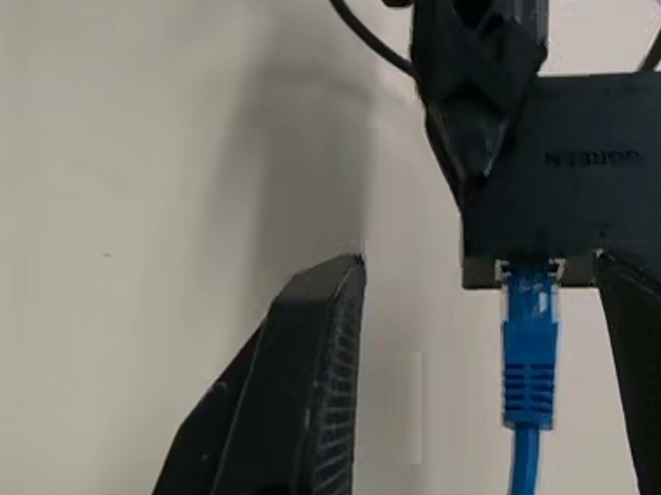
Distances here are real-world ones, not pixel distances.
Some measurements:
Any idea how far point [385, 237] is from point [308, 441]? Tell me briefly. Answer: Roughly 8.7 inches in a straight line.
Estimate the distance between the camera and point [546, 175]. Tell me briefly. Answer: 5.4 inches from the camera.
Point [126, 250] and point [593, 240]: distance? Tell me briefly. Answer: Around 5.5 inches.
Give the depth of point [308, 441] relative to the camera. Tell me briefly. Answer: Close to 2.5 inches.
